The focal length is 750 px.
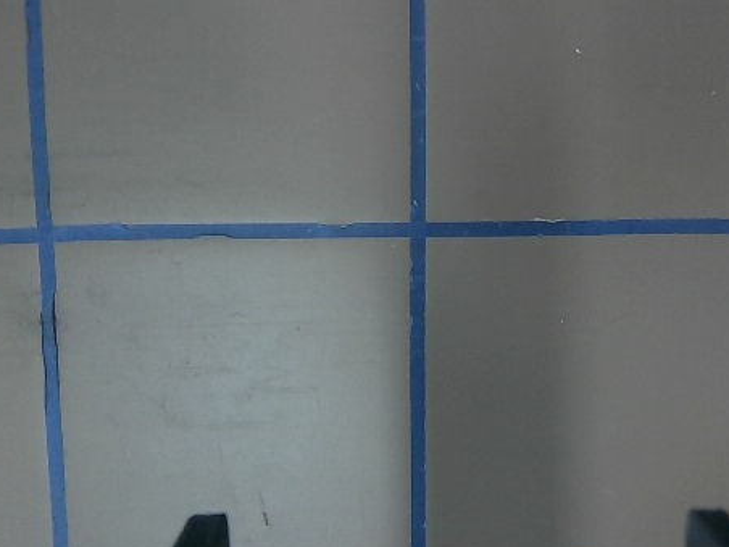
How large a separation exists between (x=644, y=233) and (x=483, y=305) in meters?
0.116

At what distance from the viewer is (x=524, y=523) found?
1.662 ft

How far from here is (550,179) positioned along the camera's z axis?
478 mm

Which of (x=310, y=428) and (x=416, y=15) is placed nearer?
(x=416, y=15)

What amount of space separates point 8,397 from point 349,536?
9.59 inches

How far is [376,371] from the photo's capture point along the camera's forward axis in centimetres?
49.6

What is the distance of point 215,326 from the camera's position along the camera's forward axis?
49.5 cm

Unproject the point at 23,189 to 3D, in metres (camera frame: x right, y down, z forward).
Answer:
(-0.218, -0.054, 0.486)

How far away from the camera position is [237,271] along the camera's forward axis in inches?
19.28

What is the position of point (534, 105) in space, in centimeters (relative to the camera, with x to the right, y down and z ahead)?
(10.9, -10.8, 47.2)

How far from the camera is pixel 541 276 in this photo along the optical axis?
48.6cm

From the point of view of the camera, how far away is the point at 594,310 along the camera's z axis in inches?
19.19

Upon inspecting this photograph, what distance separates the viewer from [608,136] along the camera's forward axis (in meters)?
0.473

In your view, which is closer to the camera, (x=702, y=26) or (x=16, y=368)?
(x=702, y=26)

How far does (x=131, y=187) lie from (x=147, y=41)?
3.66 inches

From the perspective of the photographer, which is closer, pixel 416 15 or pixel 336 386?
pixel 416 15

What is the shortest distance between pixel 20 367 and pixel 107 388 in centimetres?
5.8

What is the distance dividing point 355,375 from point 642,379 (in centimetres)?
19.2

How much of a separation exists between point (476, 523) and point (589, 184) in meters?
0.240

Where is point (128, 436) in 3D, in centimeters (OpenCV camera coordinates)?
(-15.6, 10.8, 50.5)

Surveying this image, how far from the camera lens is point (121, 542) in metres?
0.514
